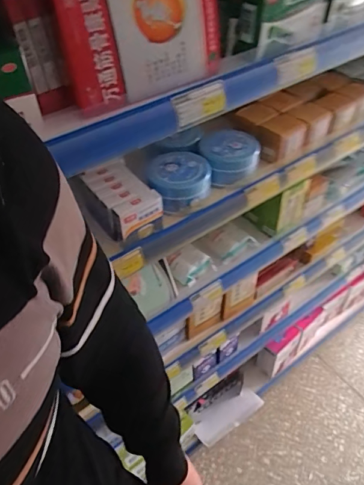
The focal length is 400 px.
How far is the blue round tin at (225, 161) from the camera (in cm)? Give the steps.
Endpoints: (198, 151), (260, 151)
True size ≈ 9.8 cm
Apparent size = 260 - 198 = 62 px
Distance = focal length * true size / apparent size = 400 * 9.8 / 62 = 63.2 cm
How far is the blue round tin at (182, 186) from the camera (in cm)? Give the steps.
Endpoints: (146, 179), (211, 179)
True size ≈ 9.7 cm
Apparent size = 211 - 146 = 65 px
Distance = focal length * true size / apparent size = 400 * 9.7 / 65 = 59.7 cm
